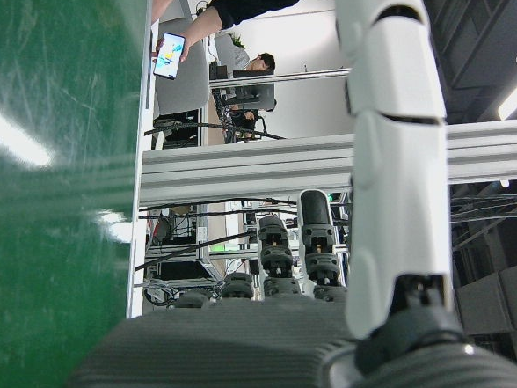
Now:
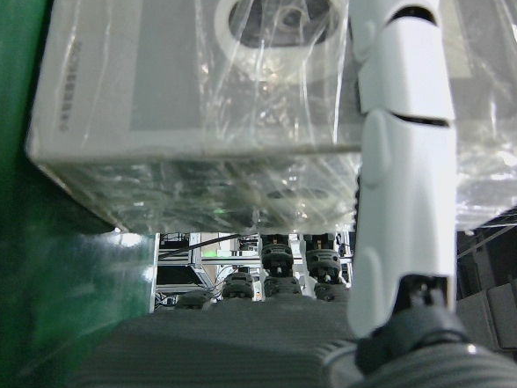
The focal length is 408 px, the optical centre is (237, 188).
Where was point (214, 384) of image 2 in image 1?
on the gripper
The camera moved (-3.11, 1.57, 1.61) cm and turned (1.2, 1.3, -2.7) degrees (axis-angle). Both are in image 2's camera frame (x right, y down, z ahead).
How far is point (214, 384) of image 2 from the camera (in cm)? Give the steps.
In image 1: it moves with the camera, so can't triangulate
Estimated depth ≈ 7.7 cm
